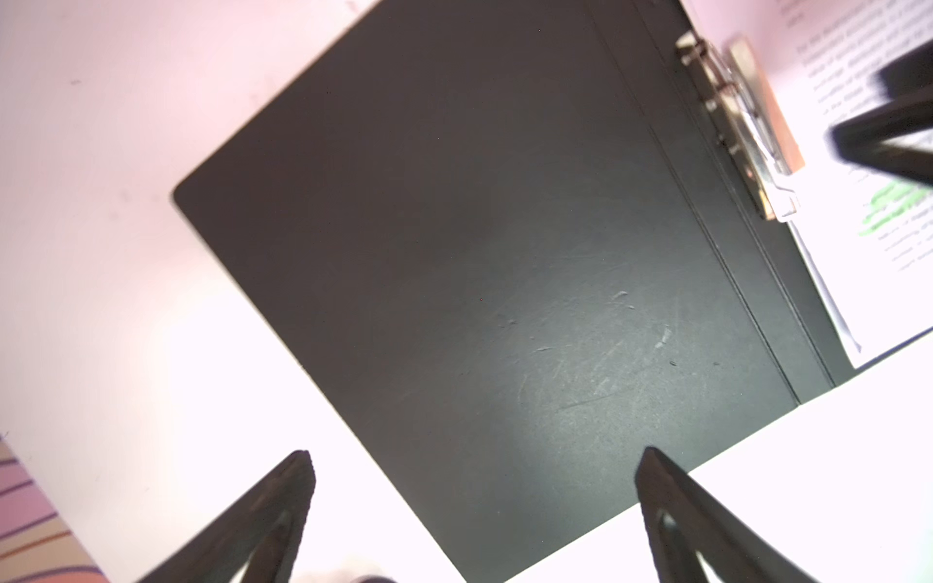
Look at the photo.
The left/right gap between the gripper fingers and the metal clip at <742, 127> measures 14.2 centimeters to the right.
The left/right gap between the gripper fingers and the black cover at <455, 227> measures 0.6 centimeters to the left.
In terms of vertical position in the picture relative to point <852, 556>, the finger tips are further up.
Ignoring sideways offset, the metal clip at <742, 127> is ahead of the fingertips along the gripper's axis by 12.0 centimeters.
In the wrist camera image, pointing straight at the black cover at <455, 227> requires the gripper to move up.
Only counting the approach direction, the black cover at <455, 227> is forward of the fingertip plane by 11.5 centimeters.
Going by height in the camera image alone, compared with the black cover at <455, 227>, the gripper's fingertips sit lower.
